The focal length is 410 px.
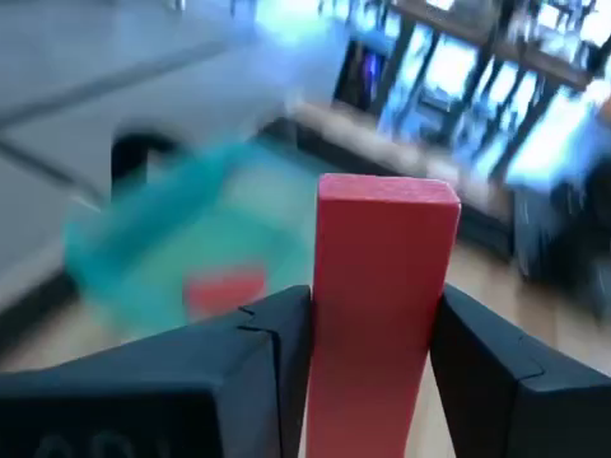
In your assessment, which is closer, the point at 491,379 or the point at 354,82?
the point at 491,379

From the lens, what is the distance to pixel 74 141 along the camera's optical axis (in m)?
1.799

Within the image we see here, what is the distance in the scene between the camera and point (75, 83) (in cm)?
219.0

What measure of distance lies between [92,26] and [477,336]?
335.6cm

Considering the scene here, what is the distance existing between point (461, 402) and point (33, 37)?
122.33 inches

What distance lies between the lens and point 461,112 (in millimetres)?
2363

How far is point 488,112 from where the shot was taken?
2368 millimetres

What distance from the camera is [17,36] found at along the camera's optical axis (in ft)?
8.012

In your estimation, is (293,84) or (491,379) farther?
(293,84)

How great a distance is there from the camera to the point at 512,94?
230.4 cm

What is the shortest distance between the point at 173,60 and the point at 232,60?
1.327ft

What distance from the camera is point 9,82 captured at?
6.732 feet

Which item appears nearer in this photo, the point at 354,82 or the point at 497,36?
the point at 497,36

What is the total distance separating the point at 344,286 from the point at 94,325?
23.7 centimetres

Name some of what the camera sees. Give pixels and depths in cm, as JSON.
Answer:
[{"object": "red bar block", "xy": [382, 293], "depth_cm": 9.1}]

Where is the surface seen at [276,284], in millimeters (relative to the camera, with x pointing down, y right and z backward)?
(44, -22, -328)

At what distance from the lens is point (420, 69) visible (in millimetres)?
2469

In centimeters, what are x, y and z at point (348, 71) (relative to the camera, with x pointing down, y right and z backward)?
(-88.4, 24.4, -231.6)
